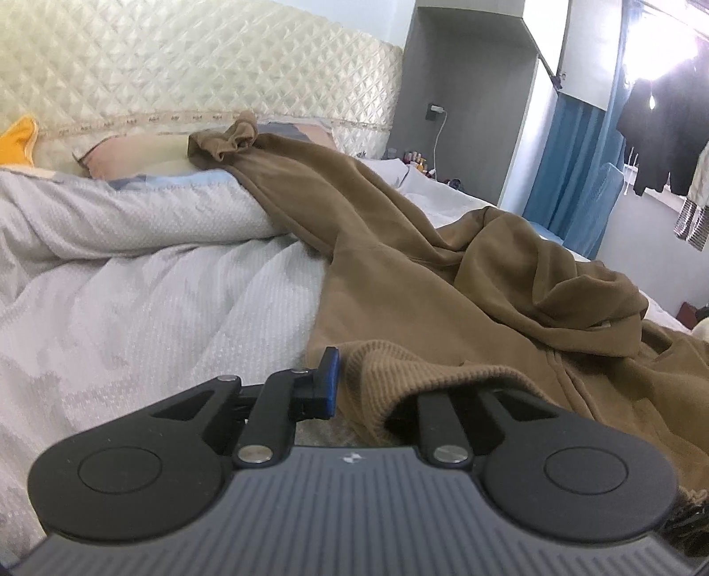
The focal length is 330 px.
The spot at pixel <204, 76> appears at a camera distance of 65.9 centimeters.
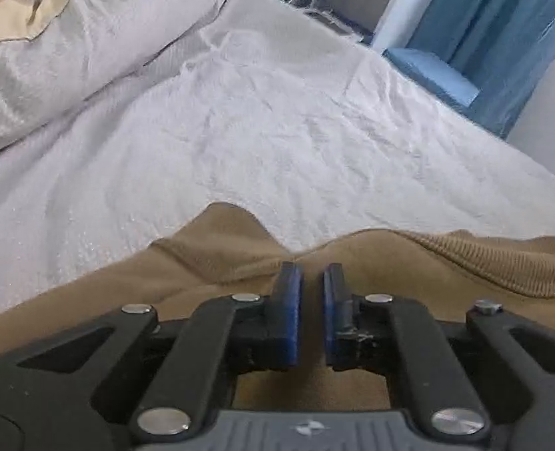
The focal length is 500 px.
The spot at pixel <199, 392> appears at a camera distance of 7.1 centimeters.
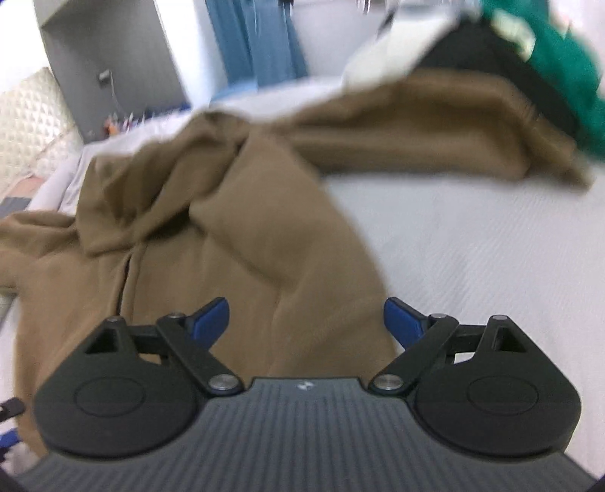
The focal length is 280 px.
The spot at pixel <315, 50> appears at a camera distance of 203.6 centimeters.
